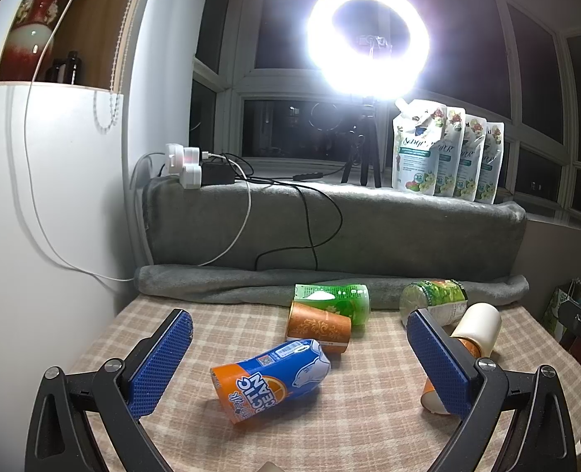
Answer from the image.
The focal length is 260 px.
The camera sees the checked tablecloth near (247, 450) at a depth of eighteen centimetres.
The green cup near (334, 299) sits thirty-six centimetres from the camera.
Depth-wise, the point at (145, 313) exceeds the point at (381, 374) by nine centimetres.
